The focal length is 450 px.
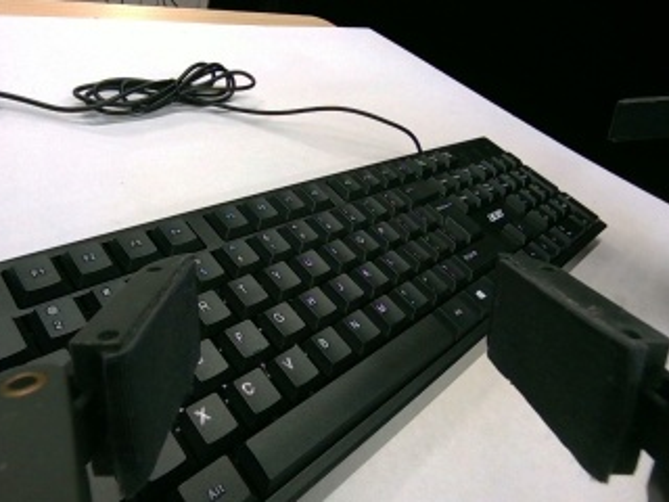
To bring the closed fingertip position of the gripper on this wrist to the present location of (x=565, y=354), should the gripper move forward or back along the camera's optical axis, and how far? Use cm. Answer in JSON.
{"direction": "back", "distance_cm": 3.3}

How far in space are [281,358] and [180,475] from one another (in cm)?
5.2

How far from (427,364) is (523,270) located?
115 millimetres

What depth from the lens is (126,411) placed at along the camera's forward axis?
6.0cm

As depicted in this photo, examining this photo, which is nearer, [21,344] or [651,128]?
[21,344]

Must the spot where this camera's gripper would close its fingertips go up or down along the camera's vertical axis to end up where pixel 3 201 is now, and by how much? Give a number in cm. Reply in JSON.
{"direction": "up", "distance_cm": 2.9}

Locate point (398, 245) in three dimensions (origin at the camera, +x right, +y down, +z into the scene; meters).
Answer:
(0.034, -0.003, 0.250)

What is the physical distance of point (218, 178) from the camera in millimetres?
269

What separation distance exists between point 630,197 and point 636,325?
0.510 m

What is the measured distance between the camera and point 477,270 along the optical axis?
257 millimetres

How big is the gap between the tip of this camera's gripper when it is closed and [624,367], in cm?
5.9

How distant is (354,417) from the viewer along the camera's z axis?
16.4 centimetres

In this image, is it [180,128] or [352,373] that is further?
[180,128]

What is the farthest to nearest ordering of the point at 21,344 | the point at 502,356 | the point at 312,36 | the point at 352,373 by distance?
1. the point at 312,36
2. the point at 352,373
3. the point at 21,344
4. the point at 502,356

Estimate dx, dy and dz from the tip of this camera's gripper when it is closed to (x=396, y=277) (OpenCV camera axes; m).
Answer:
(0.026, 0.006, 0.113)

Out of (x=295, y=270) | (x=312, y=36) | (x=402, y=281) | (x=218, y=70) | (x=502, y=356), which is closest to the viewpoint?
(x=502, y=356)

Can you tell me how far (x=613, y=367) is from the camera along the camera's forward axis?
0.233ft

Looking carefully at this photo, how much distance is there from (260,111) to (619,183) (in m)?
0.425

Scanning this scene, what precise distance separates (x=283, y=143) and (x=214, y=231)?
141 millimetres

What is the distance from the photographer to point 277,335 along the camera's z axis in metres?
0.175

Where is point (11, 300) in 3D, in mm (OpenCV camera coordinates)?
(-111, 17, 149)

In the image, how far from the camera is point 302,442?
150 millimetres

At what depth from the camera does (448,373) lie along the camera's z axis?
219 millimetres

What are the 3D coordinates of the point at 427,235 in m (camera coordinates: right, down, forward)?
(0.053, -0.009, 0.263)

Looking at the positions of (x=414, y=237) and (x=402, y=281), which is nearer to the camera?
(x=402, y=281)

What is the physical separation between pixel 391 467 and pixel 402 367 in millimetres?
38

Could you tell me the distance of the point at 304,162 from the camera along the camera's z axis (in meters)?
0.319
